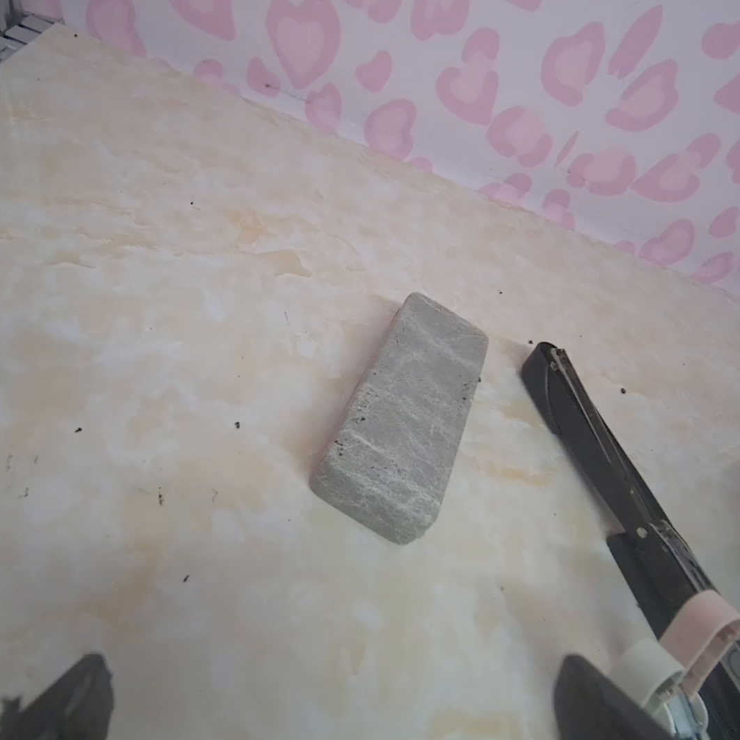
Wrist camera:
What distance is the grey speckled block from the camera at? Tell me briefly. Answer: Estimated at 24.1 cm.
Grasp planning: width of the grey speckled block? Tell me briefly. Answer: Best guess: 6.6 cm.
